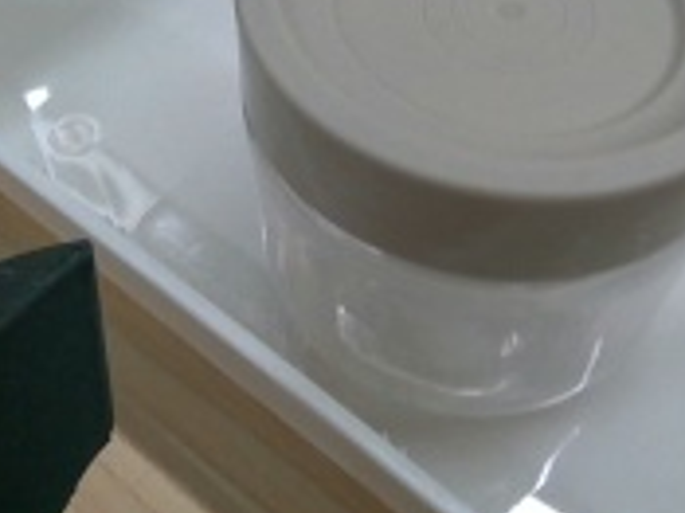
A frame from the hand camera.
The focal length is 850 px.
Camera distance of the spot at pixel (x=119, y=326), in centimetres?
19.2
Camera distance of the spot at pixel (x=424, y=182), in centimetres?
10.0
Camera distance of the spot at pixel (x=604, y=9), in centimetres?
12.1
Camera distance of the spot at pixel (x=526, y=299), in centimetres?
11.8
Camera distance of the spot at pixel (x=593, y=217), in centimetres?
10.1
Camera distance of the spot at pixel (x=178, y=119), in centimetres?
21.9
